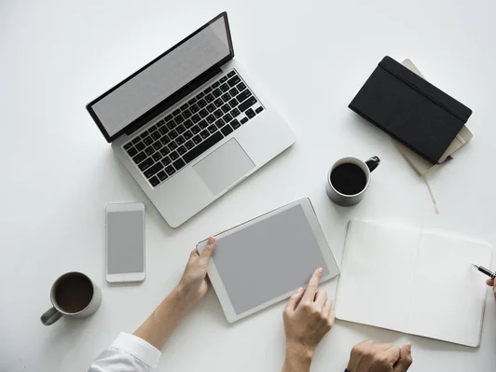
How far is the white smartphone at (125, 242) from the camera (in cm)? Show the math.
Edges: (125, 202), (125, 282)
Physical size across the line of sight: about 18.6 cm
Size in the image = 282 - 202 = 80 px
Focal length: about 500 px
Distance = focal length * physical size / size in the image = 500 * 18.6 / 80 = 116.2 cm
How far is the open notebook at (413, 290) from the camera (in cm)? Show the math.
Edges: (340, 266), (487, 292)
Physical size across the line of sight: about 34.1 cm
Size in the image = sqrt((487 - 340)^2 + (292 - 266)^2) = 149 px
Distance = focal length * physical size / size in the image = 500 * 34.1 / 149 = 114.4 cm
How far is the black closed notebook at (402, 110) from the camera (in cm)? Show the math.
Edges: (365, 81), (453, 140)
Physical size across the line of sight: about 25.3 cm
Size in the image = sqrt((453 - 365)^2 + (140 - 81)^2) = 106 px
Distance = focal length * physical size / size in the image = 500 * 25.3 / 106 = 119.3 cm
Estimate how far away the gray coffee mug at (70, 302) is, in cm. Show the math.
Edges: (41, 321), (99, 287)
Physical size across the line of sight: about 14.7 cm
Size in the image = sqrt((99 - 41)^2 + (321 - 287)^2) = 67 px
Distance = focal length * physical size / size in the image = 500 * 14.7 / 67 = 109.7 cm
